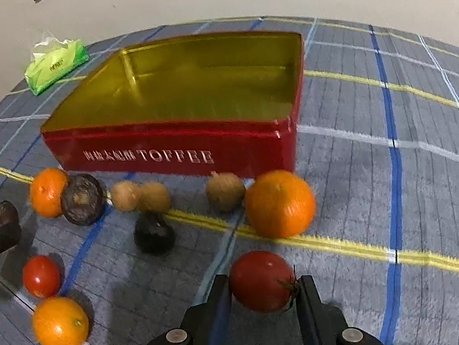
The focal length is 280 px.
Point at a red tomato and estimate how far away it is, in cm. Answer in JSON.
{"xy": [262, 279], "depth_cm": 10.9}
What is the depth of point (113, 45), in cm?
43.8
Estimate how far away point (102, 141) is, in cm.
18.0
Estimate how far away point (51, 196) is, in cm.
17.0
